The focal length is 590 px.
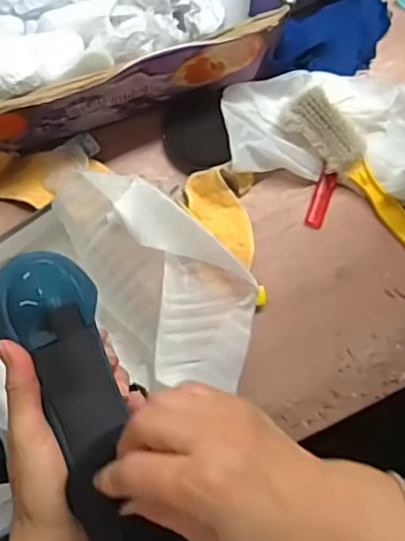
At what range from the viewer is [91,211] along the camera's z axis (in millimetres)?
552

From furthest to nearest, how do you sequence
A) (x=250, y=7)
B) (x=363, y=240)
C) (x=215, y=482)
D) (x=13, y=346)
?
(x=363, y=240)
(x=250, y=7)
(x=13, y=346)
(x=215, y=482)

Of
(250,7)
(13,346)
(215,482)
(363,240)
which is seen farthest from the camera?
(363,240)

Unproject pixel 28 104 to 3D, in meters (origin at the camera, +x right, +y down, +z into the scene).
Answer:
(-0.166, -0.158, 0.528)

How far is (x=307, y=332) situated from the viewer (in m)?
0.66

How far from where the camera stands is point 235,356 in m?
0.52

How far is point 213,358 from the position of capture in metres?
0.51

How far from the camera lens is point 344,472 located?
1.098 feet

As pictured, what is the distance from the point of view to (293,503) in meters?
0.30

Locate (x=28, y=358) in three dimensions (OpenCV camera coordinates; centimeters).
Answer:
(-10.4, 5.1, 34.4)

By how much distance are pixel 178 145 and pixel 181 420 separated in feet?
1.36

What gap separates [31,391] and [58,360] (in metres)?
0.02

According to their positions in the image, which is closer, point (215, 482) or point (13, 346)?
point (215, 482)

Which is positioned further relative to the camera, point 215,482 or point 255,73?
point 255,73

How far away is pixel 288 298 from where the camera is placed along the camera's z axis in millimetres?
668

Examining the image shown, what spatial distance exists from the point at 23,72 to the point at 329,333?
1.361ft

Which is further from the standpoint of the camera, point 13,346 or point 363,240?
point 363,240

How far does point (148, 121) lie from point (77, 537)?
503 mm

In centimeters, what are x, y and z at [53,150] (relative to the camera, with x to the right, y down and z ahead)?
(-17.0, -13.7, 63.5)

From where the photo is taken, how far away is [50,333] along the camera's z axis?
354 mm

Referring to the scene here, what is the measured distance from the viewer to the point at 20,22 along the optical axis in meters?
0.62

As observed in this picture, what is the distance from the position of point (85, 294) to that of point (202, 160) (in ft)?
1.06

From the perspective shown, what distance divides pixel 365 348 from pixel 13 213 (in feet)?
1.34
